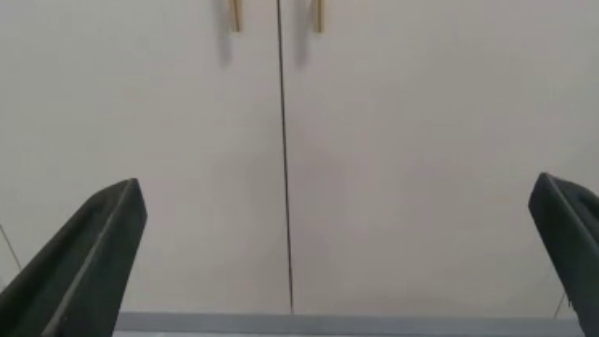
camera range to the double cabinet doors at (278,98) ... 60.0 cm
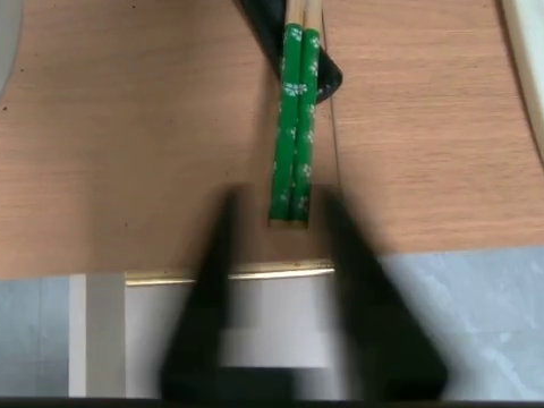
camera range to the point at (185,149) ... 15.8 cm
